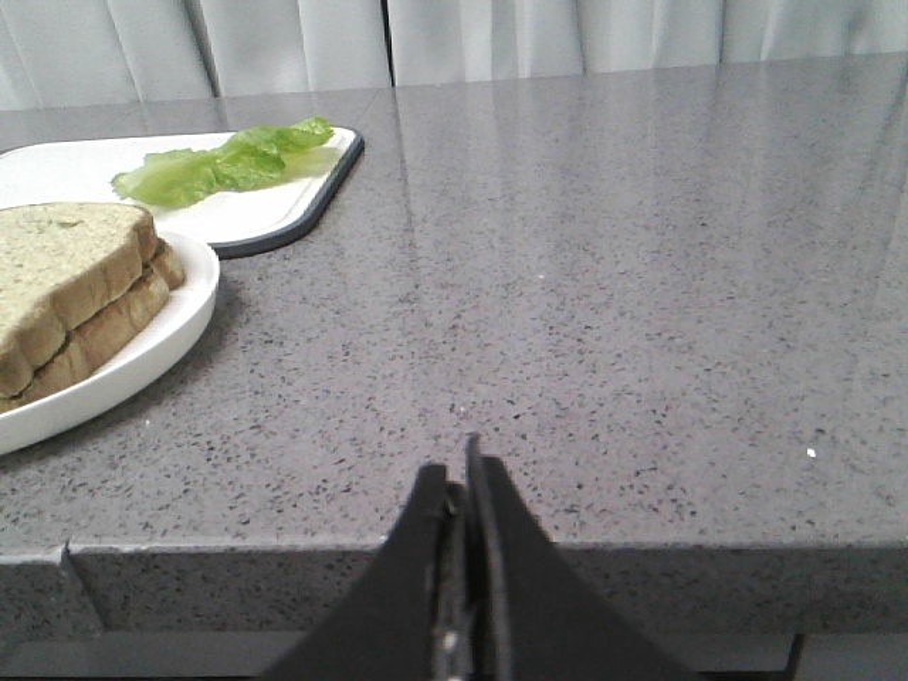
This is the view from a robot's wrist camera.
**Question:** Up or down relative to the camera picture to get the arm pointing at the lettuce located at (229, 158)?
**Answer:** In the picture, up.

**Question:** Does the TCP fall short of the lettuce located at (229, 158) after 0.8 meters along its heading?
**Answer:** no

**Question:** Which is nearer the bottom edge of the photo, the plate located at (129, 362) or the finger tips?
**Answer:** The finger tips are nearer the bottom of the photo than the plate located at (129, 362).

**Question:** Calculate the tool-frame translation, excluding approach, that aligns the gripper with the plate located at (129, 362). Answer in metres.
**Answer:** Move the gripper 0.120 meters to the left and 0.032 meters down.

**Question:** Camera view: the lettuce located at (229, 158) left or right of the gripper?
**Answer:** Easy: left.

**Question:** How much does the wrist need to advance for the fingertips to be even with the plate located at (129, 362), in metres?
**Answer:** Estimated 0.136 meters.

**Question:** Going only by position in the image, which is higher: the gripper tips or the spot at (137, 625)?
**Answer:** In the image, the gripper tips appear higher than the spot at (137, 625).

